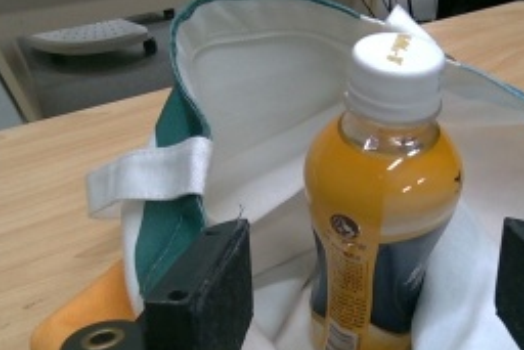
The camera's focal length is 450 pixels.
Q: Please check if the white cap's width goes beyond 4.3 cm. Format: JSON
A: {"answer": false}
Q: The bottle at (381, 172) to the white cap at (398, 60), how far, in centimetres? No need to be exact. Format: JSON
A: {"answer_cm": 4}
